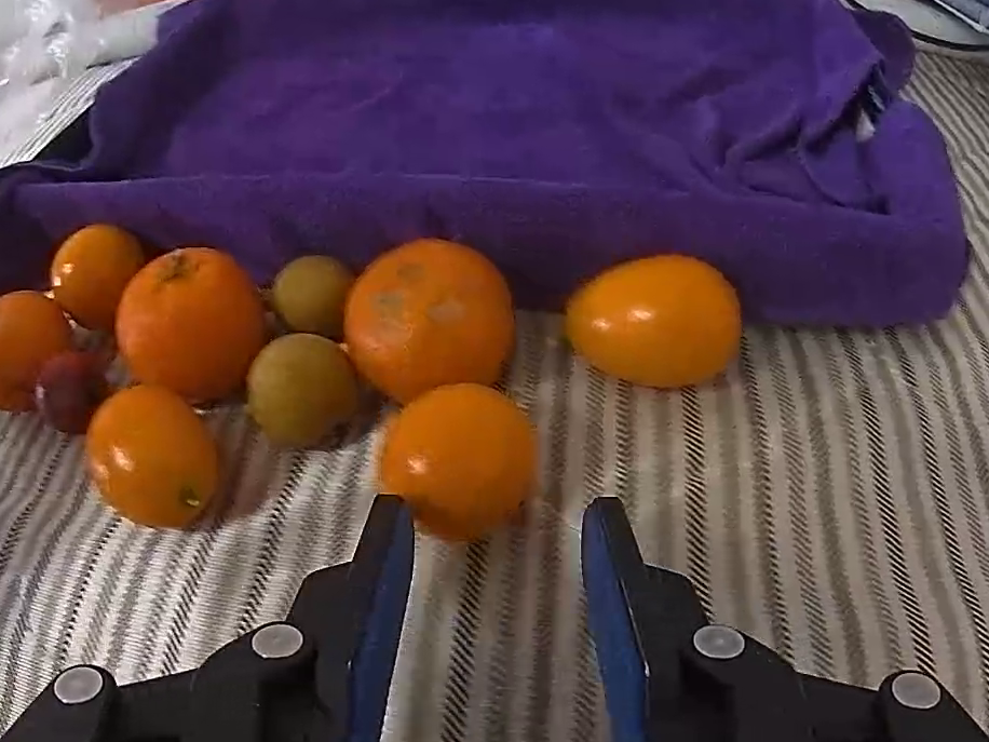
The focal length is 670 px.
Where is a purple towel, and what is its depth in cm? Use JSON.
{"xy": [485, 120], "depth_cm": 24.6}
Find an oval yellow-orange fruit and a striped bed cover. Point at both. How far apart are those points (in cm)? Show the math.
Oval yellow-orange fruit: pixel (654, 320), depth: about 14.6 cm
Striped bed cover: pixel (863, 530), depth: about 13.0 cm
Difference in the image plane: about 6.7 cm
Depth difference = 14.6 - 13.0 = 1.6 cm
Distance = sqrt(difference in the image plane^2 + depth difference^2) = sqrt(6.7^2 + 1.6^2) = 6.9 cm
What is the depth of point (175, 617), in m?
0.129
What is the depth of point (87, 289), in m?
0.181
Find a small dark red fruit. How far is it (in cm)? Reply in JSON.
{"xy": [69, 388], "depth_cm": 15.8}
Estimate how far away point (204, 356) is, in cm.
15.5
